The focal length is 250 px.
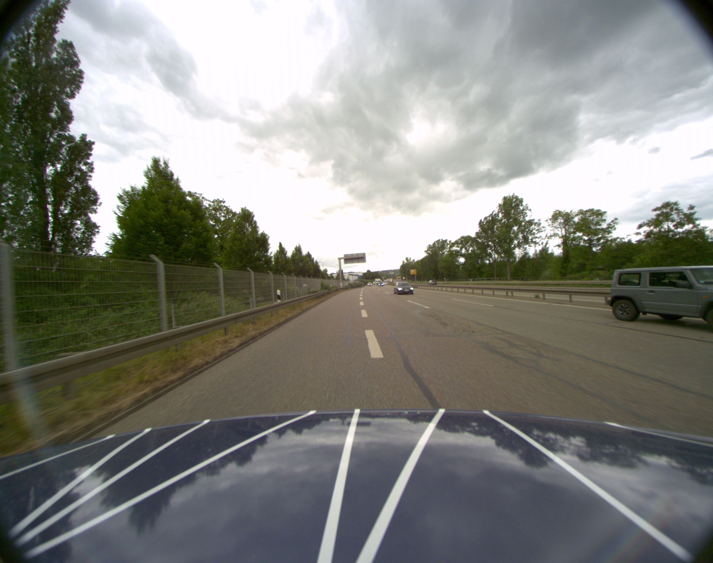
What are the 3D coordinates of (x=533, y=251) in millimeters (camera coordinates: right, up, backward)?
(40177, 7379, -57322)

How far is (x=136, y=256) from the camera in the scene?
347 inches

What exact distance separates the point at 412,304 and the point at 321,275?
91.5 ft

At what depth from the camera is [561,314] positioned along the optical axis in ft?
33.9

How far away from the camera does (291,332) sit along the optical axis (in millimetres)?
8672

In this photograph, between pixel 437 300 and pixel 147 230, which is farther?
pixel 437 300

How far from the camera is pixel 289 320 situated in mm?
10903

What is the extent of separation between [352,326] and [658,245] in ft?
136

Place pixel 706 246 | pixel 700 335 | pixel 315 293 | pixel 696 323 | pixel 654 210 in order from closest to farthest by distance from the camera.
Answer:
pixel 700 335 < pixel 696 323 < pixel 315 293 < pixel 706 246 < pixel 654 210

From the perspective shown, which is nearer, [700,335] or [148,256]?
[700,335]

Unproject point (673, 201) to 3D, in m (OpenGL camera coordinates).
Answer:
(36.28, 9.53, -28.75)

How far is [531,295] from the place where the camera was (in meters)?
20.0

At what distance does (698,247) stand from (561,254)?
14.7 metres

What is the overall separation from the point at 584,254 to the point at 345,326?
45902mm

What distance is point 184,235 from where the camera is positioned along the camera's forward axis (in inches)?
361

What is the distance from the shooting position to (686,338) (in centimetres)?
604

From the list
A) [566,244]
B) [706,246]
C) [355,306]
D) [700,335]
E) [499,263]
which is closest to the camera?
[700,335]

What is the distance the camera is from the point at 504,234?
52.0 m

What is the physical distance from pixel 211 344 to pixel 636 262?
45.2 metres

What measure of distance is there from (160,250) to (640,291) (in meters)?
16.0

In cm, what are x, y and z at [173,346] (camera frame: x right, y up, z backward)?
(-352, -118, -478)

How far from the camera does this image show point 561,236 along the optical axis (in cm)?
4203

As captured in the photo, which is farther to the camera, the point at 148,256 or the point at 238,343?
the point at 148,256
